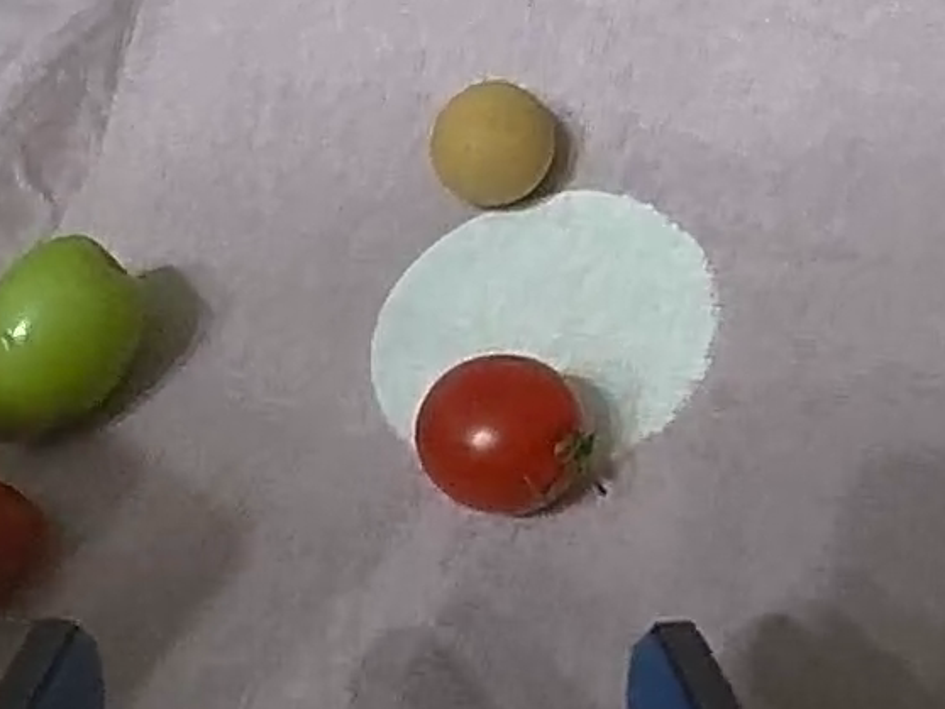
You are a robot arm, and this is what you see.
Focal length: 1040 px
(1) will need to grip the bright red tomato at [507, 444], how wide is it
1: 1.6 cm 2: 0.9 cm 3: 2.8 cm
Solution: 3
